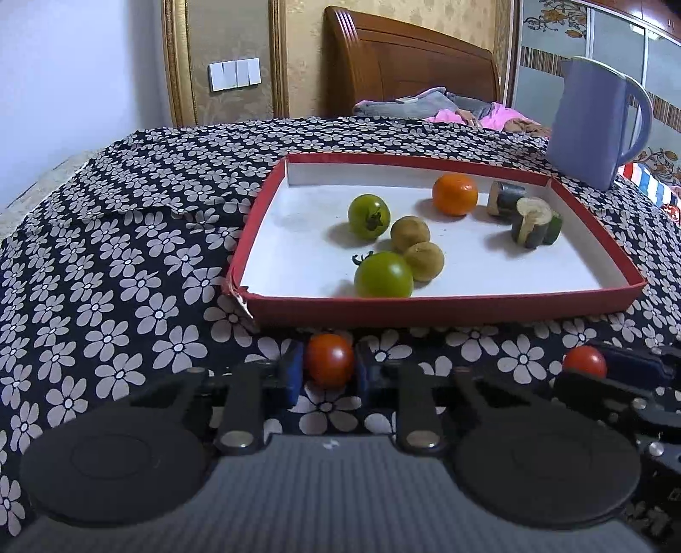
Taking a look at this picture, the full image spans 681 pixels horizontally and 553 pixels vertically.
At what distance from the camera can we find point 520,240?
0.788 feet

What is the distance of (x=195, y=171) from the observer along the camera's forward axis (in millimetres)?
379

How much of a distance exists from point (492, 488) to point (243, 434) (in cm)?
5.2

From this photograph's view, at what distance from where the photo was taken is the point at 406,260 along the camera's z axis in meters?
0.207

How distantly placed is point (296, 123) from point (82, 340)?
0.518 meters

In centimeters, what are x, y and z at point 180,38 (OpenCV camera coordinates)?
(-40.6, -62.9, 61.0)

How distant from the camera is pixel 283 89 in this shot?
937mm

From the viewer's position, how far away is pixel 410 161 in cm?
30.3

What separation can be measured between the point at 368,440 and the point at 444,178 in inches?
10.25

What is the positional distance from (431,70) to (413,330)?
5.457 ft

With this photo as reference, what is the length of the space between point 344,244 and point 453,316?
10.5 cm

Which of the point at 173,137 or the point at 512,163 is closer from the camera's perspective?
the point at 512,163

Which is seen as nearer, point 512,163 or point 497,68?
point 512,163

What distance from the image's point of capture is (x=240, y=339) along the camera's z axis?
0.173m

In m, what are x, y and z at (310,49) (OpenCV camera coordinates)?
(-0.074, -0.823, 0.965)

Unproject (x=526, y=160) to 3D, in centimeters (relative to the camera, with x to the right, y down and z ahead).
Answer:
(34.4, -19.5, 45.5)

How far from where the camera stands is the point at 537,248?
244mm

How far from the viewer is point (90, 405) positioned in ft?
0.407

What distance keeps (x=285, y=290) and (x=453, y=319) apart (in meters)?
0.108

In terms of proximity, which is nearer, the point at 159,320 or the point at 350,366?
the point at 350,366

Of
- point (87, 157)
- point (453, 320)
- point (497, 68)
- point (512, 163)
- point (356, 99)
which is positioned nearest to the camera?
point (453, 320)

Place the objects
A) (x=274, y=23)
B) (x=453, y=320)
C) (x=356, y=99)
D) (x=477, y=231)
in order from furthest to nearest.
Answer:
(x=356, y=99), (x=274, y=23), (x=477, y=231), (x=453, y=320)

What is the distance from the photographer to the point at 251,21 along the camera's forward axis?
2.403 feet
